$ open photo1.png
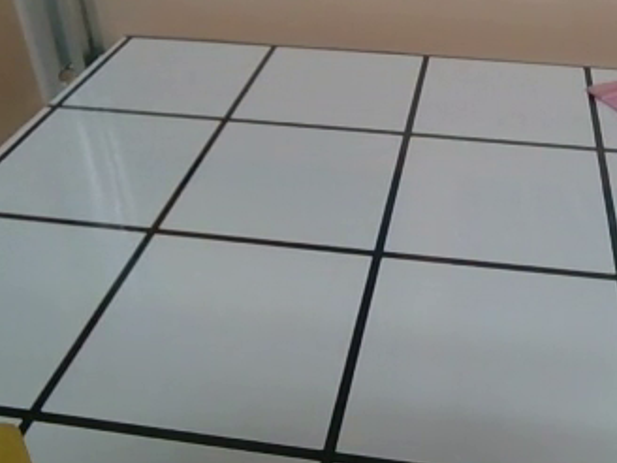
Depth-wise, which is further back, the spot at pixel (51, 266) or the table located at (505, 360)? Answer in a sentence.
The spot at pixel (51, 266) is more distant.
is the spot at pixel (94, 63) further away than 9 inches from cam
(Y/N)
Y.
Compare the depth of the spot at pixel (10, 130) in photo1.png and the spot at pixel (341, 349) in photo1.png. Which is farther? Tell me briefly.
The spot at pixel (10, 130) in photo1.png, I'd say.
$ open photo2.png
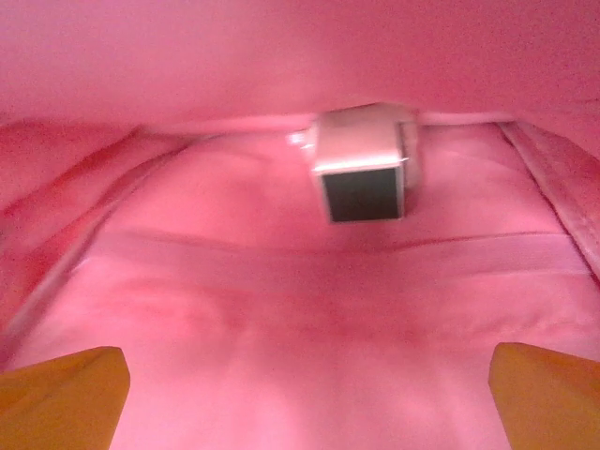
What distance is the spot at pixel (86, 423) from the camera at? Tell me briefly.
3.1 inches, roughly.
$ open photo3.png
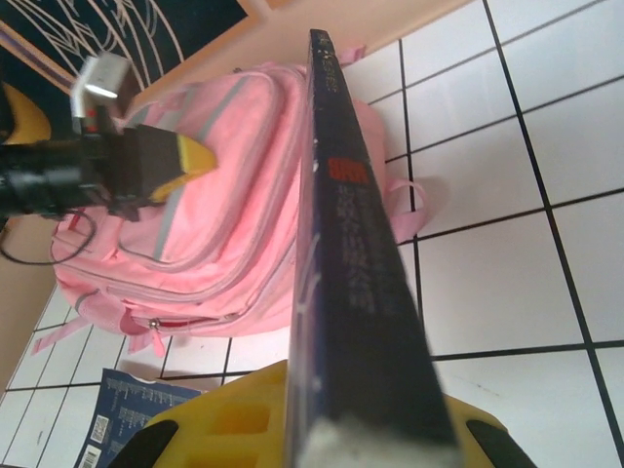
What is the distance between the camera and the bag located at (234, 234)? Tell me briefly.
Approximately 13.2 inches.
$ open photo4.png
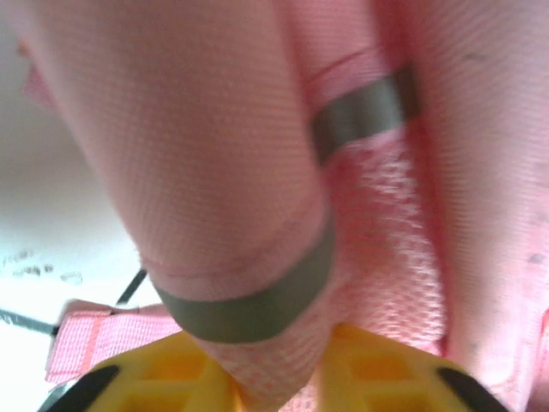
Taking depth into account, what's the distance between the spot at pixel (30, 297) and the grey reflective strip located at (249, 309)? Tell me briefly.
Best guess: 3.5 inches.
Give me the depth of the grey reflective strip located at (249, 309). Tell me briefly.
Estimated at 2.4 inches.
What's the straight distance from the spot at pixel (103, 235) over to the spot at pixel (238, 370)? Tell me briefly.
Close to 3.1 inches.
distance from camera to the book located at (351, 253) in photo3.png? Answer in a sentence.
Its depth is about 2.3 inches.
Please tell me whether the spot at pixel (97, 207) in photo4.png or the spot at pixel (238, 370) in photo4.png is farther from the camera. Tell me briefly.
the spot at pixel (97, 207) in photo4.png
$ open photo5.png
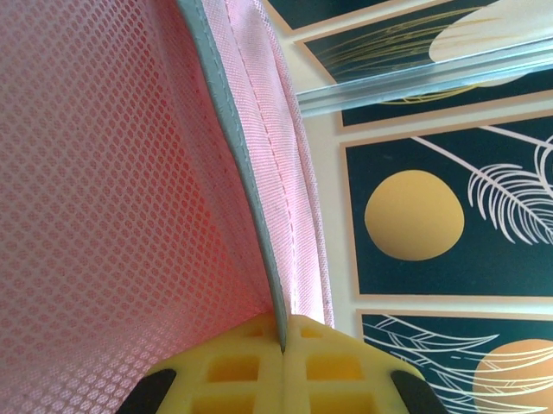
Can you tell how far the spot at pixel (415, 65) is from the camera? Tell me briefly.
Depth: 23.7 inches.
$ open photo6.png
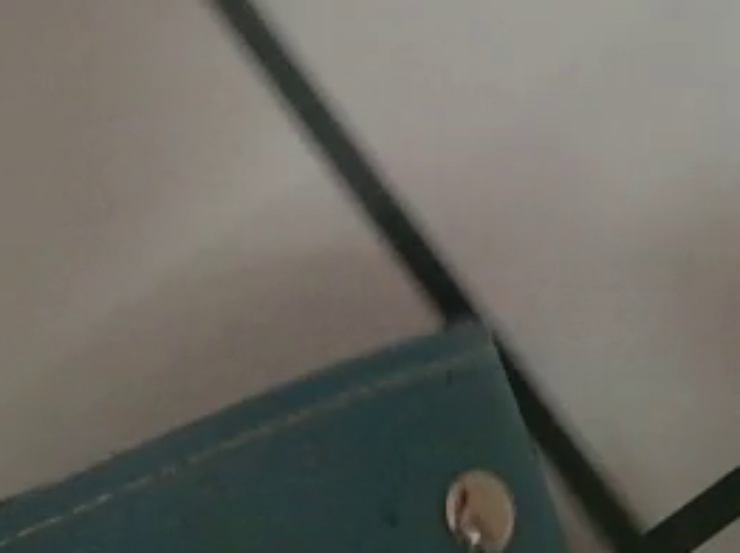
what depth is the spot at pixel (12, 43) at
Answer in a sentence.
Its depth is about 4.7 inches.
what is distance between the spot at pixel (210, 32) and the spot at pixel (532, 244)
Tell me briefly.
Around 1.5 inches.
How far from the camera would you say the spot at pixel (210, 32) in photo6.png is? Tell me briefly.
About 4.5 inches.
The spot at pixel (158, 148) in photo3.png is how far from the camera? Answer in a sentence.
It's about 12.4 inches away.
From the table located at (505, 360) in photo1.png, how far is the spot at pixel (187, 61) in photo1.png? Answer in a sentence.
My estimate is 11.8 inches.
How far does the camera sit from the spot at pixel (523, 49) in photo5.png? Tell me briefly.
Somewhere near 21.7 inches.
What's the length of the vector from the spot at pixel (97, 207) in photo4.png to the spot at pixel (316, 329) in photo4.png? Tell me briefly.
Estimated: 3.4 inches.
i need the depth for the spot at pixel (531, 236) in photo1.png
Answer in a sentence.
The camera is 12.4 inches from the spot at pixel (531, 236) in photo1.png.
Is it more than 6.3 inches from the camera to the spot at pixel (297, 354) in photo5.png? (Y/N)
N.
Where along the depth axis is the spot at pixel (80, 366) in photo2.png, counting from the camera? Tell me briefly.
Estimated at 3.1 inches.
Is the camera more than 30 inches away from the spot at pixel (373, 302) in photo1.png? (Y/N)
N.
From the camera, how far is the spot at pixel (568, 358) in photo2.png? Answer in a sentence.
I'd say 3.1 inches.
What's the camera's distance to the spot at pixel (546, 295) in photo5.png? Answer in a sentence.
I'd estimate 23.1 inches.
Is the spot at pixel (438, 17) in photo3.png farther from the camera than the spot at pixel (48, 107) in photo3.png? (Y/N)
N.
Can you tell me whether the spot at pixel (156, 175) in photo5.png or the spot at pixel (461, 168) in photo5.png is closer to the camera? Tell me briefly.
Looks like the spot at pixel (156, 175) in photo5.png.
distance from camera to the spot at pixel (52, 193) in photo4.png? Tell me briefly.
Roughly 4.2 inches from the viewpoint.
